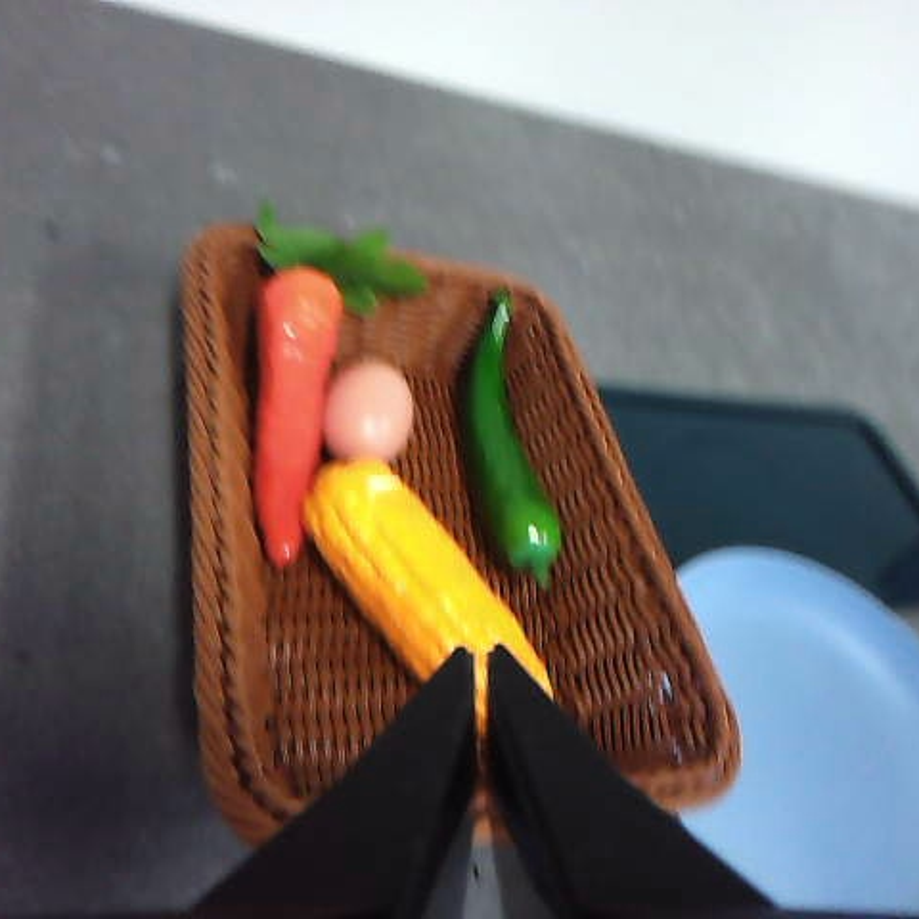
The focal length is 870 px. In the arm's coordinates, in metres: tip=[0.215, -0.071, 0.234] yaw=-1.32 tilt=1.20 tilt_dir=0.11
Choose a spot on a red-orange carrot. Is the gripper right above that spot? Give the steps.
Red-orange carrot: at (291, 406)
Going straight down, the gripper lands: below the image
Error right in the image ≈ -0.033 m
Error up in the image ≈ 0.223 m
Image right, in the arm's axes = (cos(yaw), sin(yaw)) = (cos(-1.32), sin(-1.32)) = (0.248, -0.969)
Image up, in the arm's axes = (-sin(yaw), cos(yaw)) = (0.969, 0.248)
Move = error right * image right + error up * image up = -0.033 * (0.248, -0.969) + 0.223 * (0.969, 0.248) = (0.208, 0.087) m
New position = tip + move = (0.215, -0.071) + (0.208, 0.087) = (0.423, 0.016) m
Length of the move = sqrt(0.208^2 + 0.087^2) = 0.225 m
Lined up (within 0.02 m)? 0.225 >= 0.02, so no
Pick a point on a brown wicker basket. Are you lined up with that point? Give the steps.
Brown wicker basket: at (621, 634)
Going straight down, the gripper lands: below the image
Error right in the image ≈ 0.126 m
Error up in the image ≈ 0.154 m
Image right, in the arm's axes = (cos(yaw), sin(yaw)) = (cos(-1.32), sin(-1.32)) = (0.248, -0.969)
Image up, in the arm's axes = (-sin(yaw), cos(yaw)) = (0.969, 0.248)
Move = error right * image right + error up * image up = 0.126 * (0.248, -0.969) + 0.154 * (0.969, 0.248) = (0.180, -0.084) m
New position = tip + move = (0.215, -0.071) + (0.180, -0.084) = (0.395, -0.155) m
Length of the move = sqrt(0.180^2 + (-0.084)^2) = 0.199 m
Lined up (within 0.02 m)? 0.199 >= 0.02, so no
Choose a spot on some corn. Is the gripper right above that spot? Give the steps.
Corn: at (406, 567)
Going straight down, the gripper lands: below the image
Error right in the image ≈ 0.023 m
Error up in the image ≈ 0.147 m
Image right, in the arm's axes = (cos(yaw), sin(yaw)) = (cos(-1.32), sin(-1.32)) = (0.248, -0.969)
Image up, in the arm's axes = (-sin(yaw), cos(yaw)) = (0.969, 0.248)
Move = error right * image right + error up * image up = 0.023 * (0.248, -0.969) + 0.147 * (0.969, 0.248) = (0.148, 0.014) m
New position = tip + move = (0.215, -0.071) + (0.148, 0.014) = (0.363, -0.057) m
Length of the move = sqrt(0.148^2 + 0.014^2) = 0.149 m
Lined up (within 0.02 m)? 0.149 >= 0.02, so no
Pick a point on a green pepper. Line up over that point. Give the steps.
Green pepper: at (506, 470)
Going straight down, the gripper lands: below the image
Error right in the image ≈ 0.071 m
Error up in the image ≈ 0.230 m
Image right, in the arm's axes = (cos(yaw), sin(yaw)) = (cos(-1.32), sin(-1.32)) = (0.248, -0.969)
Image up, in the arm's axes = (-sin(yaw), cos(yaw)) = (0.969, 0.248)
Move = error right * image right + error up * image up = 0.071 * (0.248, -0.969) + 0.230 * (0.969, 0.248) = (0.240, -0.012) m
New position = tip + move = (0.215, -0.071) + (0.240, -0.012) = (0.455, -0.083) m
Length of the move = sqrt(0.240^2 + (-0.012)^2) = 0.240 m
Already lined up (within 0.02 m)? 0.240 >= 0.02, so no
